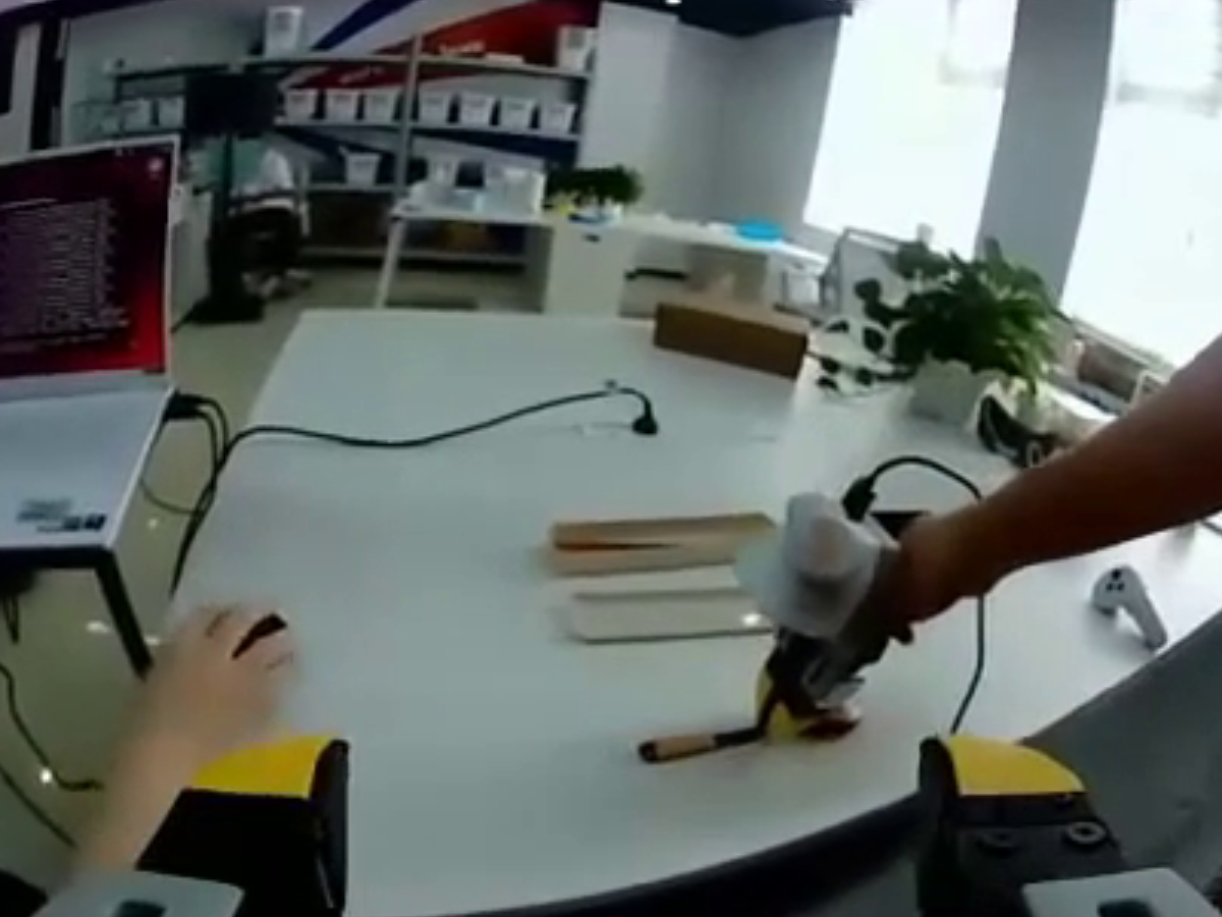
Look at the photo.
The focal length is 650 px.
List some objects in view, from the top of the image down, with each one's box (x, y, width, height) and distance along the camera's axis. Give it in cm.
white storage bin: [263, 6, 39, 49], 444.8 cm
white storage bin: [556, 24, 40, 49], 526.0 cm
white storage bin: [360, 89, 40, 36], 500.6 cm
green potted plant: [547, 165, 98, 49], 364.8 cm
green potted plant: [849, 238, 211, 187], 110.3 cm
brown cardboard box: [654, 296, 156, 83], 124.6 cm
open cardboard tray: [550, 510, 226, 68], 59.4 cm
white game controller: [1091, 565, 79, 86], 61.9 cm

